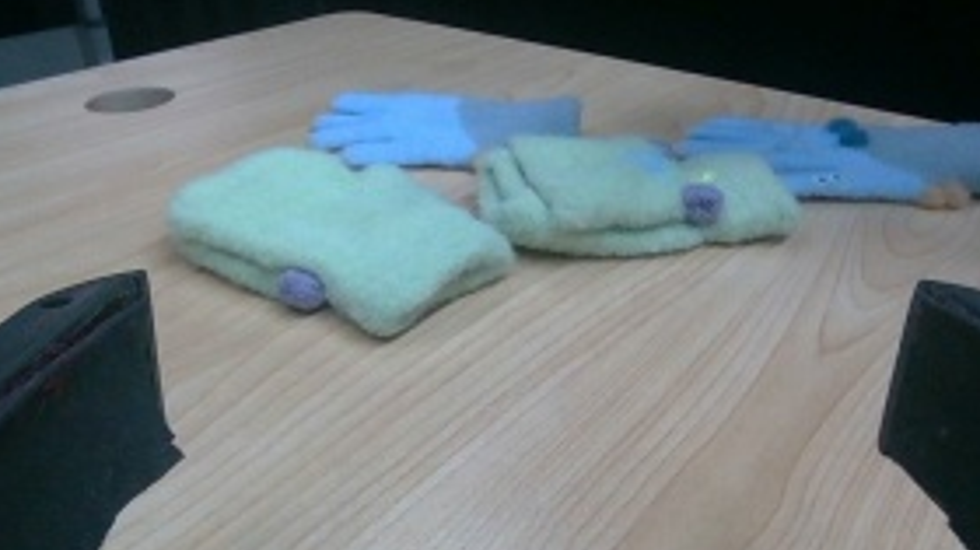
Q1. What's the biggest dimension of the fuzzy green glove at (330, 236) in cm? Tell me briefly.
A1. About 11.2 centimetres.

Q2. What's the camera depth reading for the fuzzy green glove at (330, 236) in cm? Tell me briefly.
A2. Close to 25.0 centimetres.

